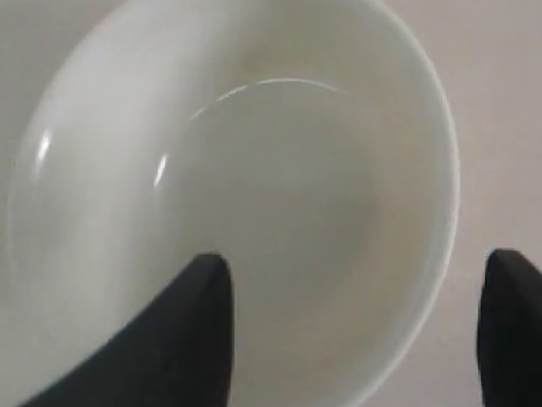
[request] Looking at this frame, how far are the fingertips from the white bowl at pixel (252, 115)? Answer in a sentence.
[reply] Measured from the fingertips, the white bowl at pixel (252, 115) is 125 mm away.
